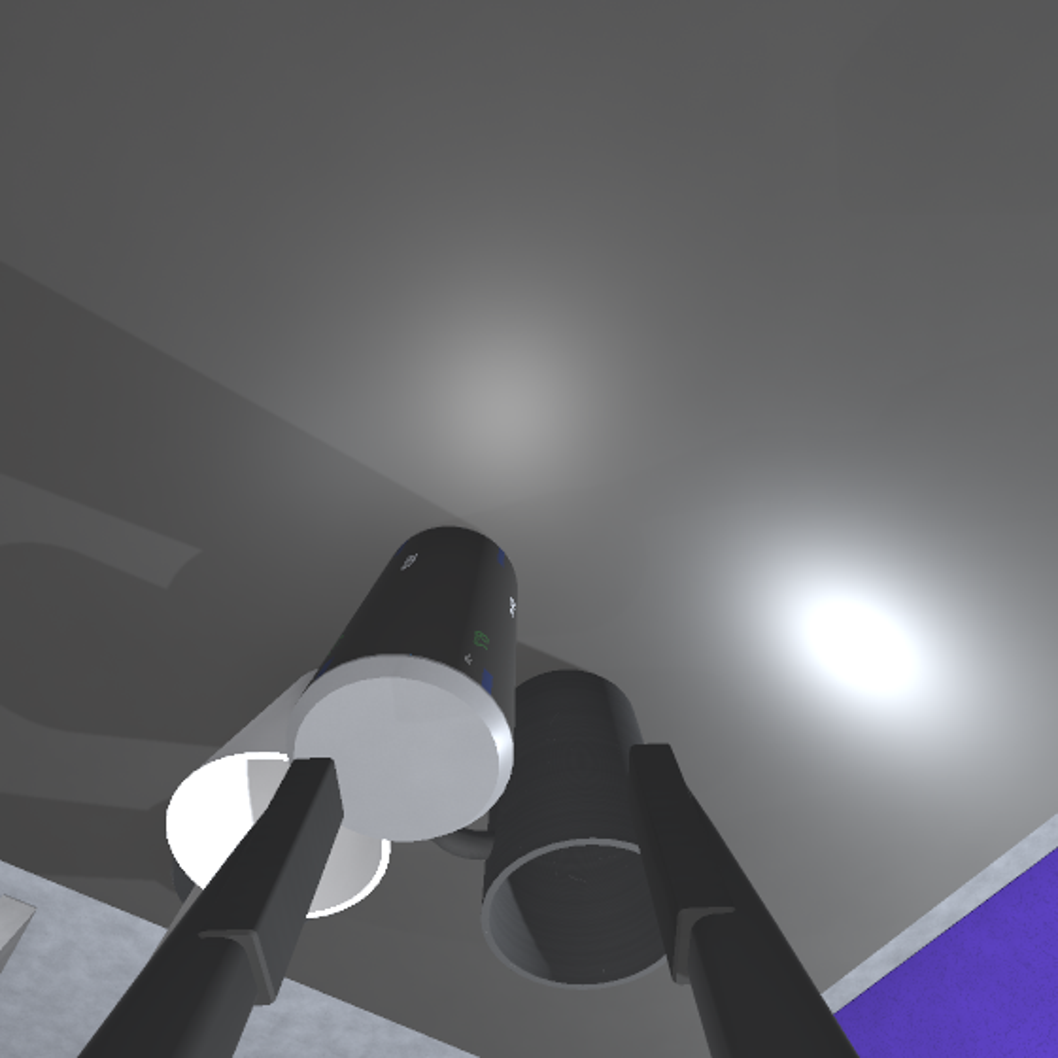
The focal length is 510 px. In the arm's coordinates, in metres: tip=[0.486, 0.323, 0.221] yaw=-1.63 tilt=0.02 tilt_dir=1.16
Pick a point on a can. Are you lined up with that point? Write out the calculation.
Can: pixel (420, 690)
Where the gripper would land: (505, 546)
Error right in the picture ≈ -0.019 m
Error up in the picture ≈ 0.005 m (measured in the arm's xy plane; from this camera angle, the point appears below the landing spot)
Picture right, in the arm's axes = (cos(yaw), sin(yaw)) = (cos(-1.63), sin(-1.63)) = (-0.059, -0.998)
Picture up, in the arm's axes = (-sin(yaw), cos(yaw)) = (0.998, -0.059)
Move = error right × picture right + error up × picture up = -0.019 × (-0.059, -0.998) + 0.005 × (0.998, -0.059) = (0.006, 0.019) m
Goal = tip + move = (0.486, 0.323) + (0.006, 0.019) = (0.492, 0.342) m
Distance to move = √(0.006² + 0.019²) = 0.01992 m
Lined up (within 0.02 m)? 0.01992 < 0.02, so yes
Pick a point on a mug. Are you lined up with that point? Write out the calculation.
Mug: pixel (562, 803)
Where the gripper would land: (505, 546)
Error right in the picture ≈ 0.021 m
Error up in the picture ≈ -0.074 m
Picture right, in the arm's axes = (cos(yaw), sin(yaw)) = (cos(-1.63), sin(-1.63)) = (-0.059, -0.998)
Picture up, in the arm's axes = (-sin(yaw), cos(yaw)) = (0.998, -0.059)
Move = error right × picture right + error up × picture up = 0.021 × (-0.059, -0.998) + (-0.074) × (0.998, -0.059) = (-0.075, -0.017) m
Goal = tip + move = (0.486, 0.323) + (-0.075, -0.017) = (0.411, 0.306) m
Distance to move = √((-0.075)² + (-0.017)²) = 0.077 m
Lined up (within 0.02 m)? 0.077 ≥ 0.02, so no
